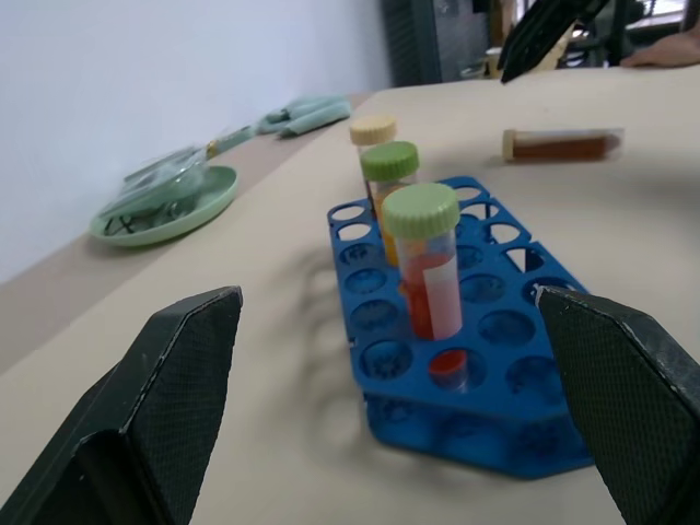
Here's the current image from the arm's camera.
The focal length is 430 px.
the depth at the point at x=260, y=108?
Approximately 85.7 centimeters
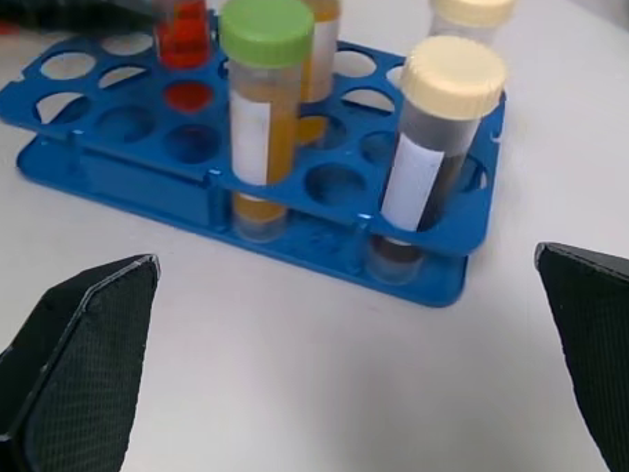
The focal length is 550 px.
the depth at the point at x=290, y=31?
Approximately 19.3 centimeters
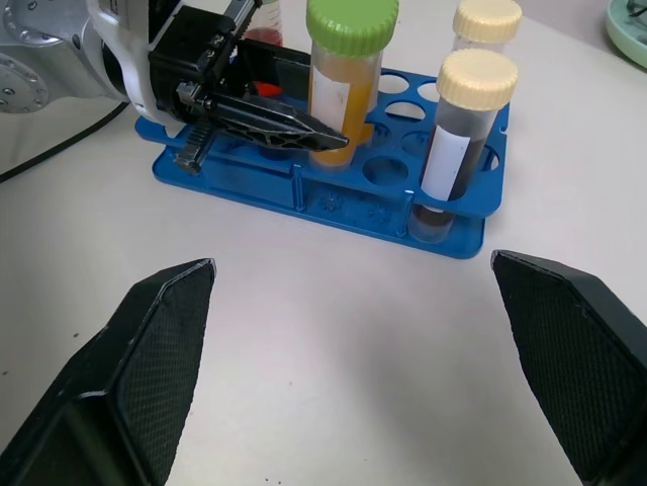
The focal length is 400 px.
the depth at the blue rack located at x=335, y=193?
Approximately 28.2 centimeters
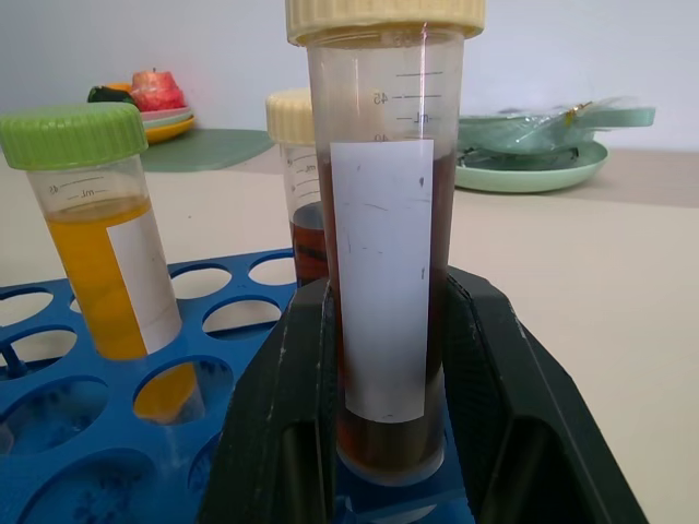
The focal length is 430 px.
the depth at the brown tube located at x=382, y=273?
Approximately 7.5 centimeters
